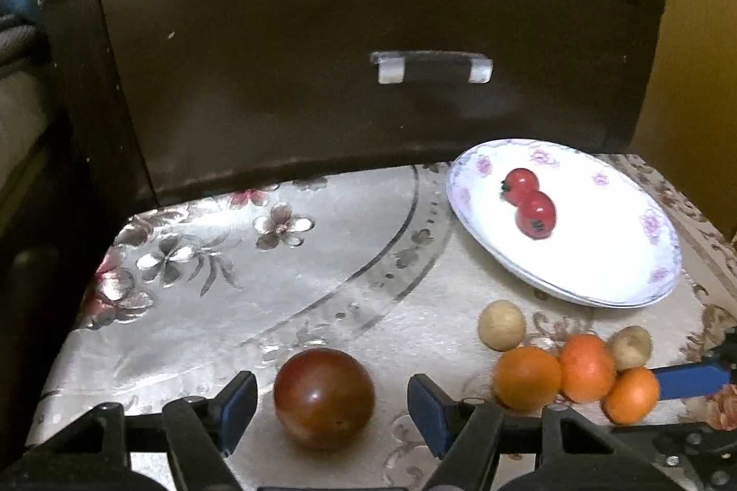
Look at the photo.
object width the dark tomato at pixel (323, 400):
40 millimetres
